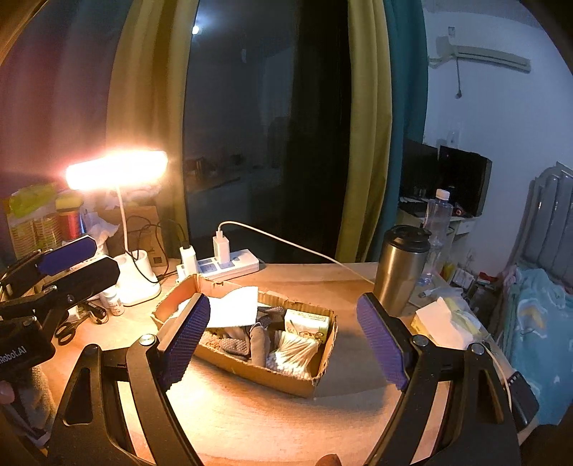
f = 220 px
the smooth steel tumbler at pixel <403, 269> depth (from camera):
32.4 cm.
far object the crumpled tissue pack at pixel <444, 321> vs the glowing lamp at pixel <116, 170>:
The crumpled tissue pack.
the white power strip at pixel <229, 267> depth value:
48.2 cm.
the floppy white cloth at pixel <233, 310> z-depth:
30.0 cm.
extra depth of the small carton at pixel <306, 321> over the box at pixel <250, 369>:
7.0 cm.
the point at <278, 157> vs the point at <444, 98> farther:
The point at <444, 98>.
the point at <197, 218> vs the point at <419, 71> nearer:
The point at <197, 218>.
